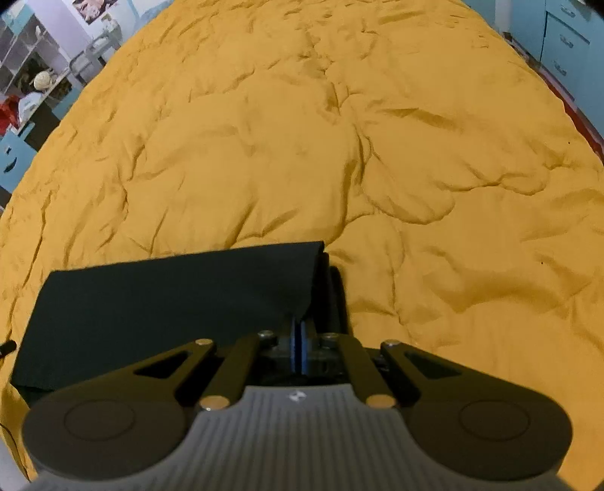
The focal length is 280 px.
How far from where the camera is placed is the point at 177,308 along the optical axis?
0.187 m

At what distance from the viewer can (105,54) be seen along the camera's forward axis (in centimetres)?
118.6

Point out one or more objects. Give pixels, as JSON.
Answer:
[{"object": "pants", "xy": [170, 298]}]

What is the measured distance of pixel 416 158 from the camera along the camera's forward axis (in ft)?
0.733

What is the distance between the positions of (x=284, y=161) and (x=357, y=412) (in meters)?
0.247

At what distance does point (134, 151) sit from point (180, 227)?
0.837ft

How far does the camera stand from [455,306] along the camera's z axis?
16.5cm

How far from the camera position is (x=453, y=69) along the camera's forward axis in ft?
0.911

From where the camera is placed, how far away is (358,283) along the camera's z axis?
191 mm

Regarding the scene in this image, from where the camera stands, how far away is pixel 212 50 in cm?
55.2

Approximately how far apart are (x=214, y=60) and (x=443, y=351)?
0.658 metres

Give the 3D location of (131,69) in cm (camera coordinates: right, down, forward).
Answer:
(-62.8, -69.1, 75.8)

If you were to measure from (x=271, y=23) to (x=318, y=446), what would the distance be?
30.27 inches

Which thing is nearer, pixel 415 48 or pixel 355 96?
pixel 355 96

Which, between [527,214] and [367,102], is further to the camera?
[367,102]

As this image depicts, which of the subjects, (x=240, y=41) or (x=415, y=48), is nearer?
(x=415, y=48)

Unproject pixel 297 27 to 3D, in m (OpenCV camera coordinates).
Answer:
(-0.002, -0.480, 0.461)

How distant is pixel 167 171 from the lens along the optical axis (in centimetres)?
33.3
